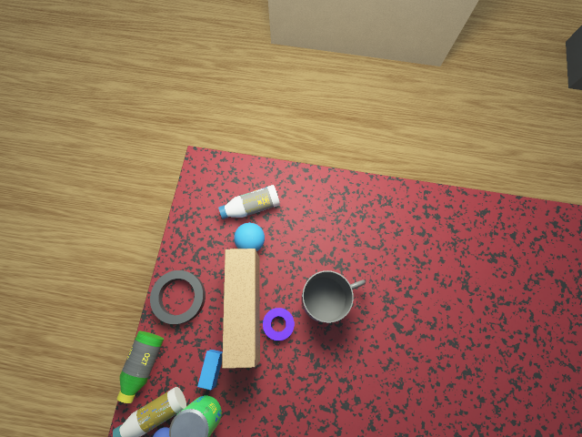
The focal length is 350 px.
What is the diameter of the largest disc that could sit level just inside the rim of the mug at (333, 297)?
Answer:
3.7 inches.
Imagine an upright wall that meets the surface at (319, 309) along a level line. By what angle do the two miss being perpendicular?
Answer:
0 deg.
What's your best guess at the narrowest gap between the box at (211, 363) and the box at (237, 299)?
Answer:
0.6 inches.
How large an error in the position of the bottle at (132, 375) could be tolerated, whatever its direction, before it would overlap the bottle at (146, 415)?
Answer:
0.7 inches.
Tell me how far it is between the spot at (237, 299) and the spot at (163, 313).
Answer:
7.4 inches.
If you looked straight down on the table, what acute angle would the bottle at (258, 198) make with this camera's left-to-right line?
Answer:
19 deg.
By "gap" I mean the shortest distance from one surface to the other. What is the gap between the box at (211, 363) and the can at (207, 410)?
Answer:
0.8 inches.
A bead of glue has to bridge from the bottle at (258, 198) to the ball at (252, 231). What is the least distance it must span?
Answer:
0.8 inches.
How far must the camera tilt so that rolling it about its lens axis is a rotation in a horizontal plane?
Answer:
16 deg.
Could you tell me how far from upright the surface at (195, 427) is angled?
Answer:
90 deg.
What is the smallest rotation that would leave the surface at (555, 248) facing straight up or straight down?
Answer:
0 deg.
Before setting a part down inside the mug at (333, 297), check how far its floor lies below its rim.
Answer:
3.5 inches.
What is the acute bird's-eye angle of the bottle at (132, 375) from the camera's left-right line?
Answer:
72 deg.
